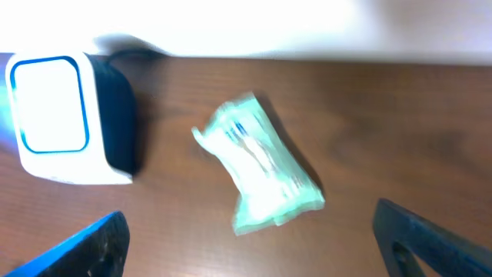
please estimate depth for the green pouch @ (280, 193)
I need it in cm. 22.9
lateral delta fingertips to the green pouch
I need it in cm. right 3.3
